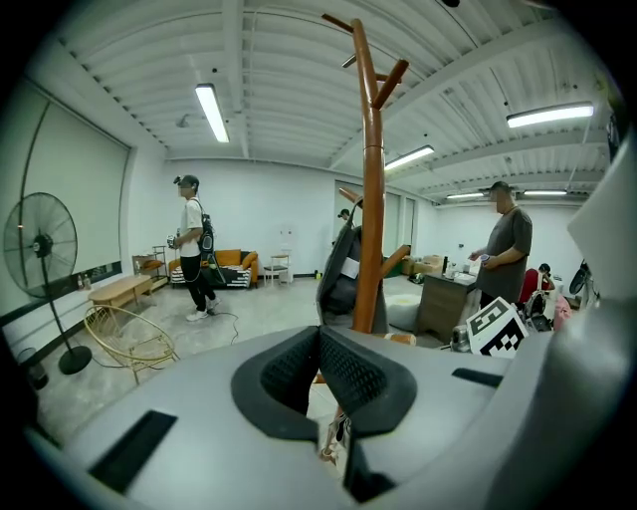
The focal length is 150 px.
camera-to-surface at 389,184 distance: 5.48 m
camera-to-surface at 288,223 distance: 4.68 m
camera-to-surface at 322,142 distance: 3.56 m
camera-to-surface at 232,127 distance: 2.61 m
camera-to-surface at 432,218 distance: 6.55 m
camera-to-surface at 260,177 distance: 4.20 m
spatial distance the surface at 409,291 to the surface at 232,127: 6.42 m
